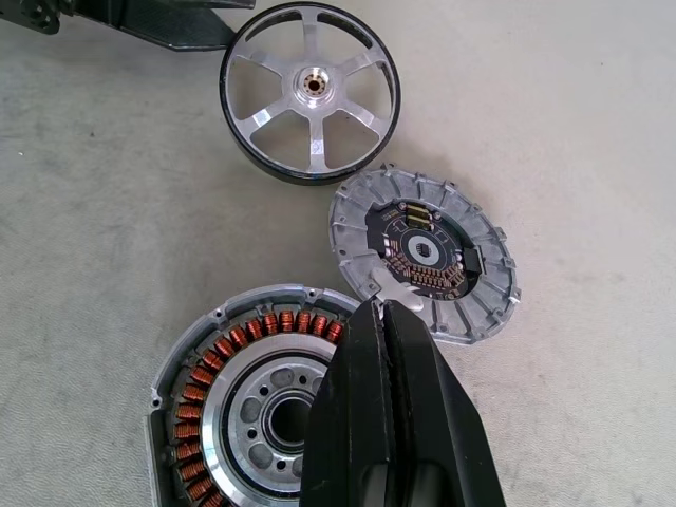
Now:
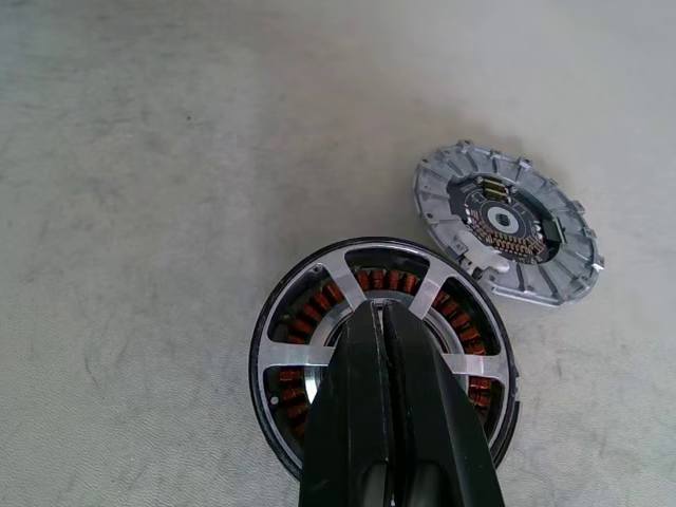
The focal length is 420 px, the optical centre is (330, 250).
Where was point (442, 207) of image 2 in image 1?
[358, 241]
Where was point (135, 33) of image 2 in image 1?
[33, 33]
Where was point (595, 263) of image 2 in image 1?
[511, 296]
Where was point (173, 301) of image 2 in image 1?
[67, 344]
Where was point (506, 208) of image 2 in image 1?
[428, 237]
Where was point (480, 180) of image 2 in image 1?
[402, 206]
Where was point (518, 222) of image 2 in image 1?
[439, 252]
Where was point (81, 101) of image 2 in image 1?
out of view
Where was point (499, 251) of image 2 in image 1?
[415, 288]
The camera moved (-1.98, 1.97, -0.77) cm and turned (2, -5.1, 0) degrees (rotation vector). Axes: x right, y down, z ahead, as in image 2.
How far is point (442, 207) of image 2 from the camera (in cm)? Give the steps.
In image 1: (358, 241)
Lens distortion: small
With the camera's turn undone = (358, 241) rotated by (-2, 5.1, 0) degrees = (396, 256)
Disparity in y = 256 - 207 = 49 px
Pixels from centre = 256 - 250 = 6 px
Depth = (focal length · move down - pixels from centre · move ahead) / disparity = (420 · 1.97 - 6 · (-0.77)) / 49 = (827.4 - (-4.62)) / 49 = 832.02 / 49 = 17.0 cm
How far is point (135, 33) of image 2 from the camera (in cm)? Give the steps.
In image 1: (33, 33)
Lens distortion: small
With the camera's turn undone = (33, 33) rotated by (-2, 5.1, 0) degrees = (90, 63)
Disparity in x = 90 - 135 = -45 px
Pixels from centre = 90 - 330 = -240 px
Depth = (focal length · move right - pixels from centre · move ahead) / disparity = (420 · (-1.98) - (-240) · (-0.77)) / (-45) = (-831.6 - 184.8) / (-45) = -1016.4 / (-45) = 22.6 cm
